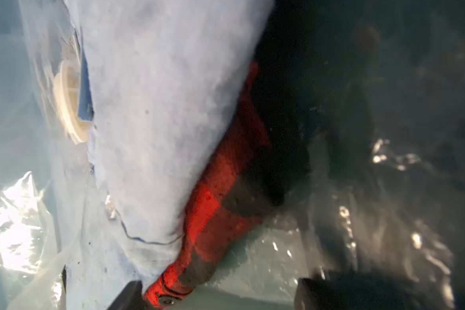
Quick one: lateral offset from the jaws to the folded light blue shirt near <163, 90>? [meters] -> left 0.015
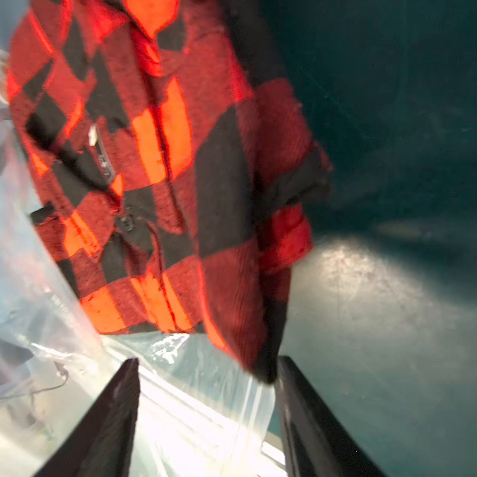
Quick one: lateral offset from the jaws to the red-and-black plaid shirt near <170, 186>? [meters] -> left 0.017
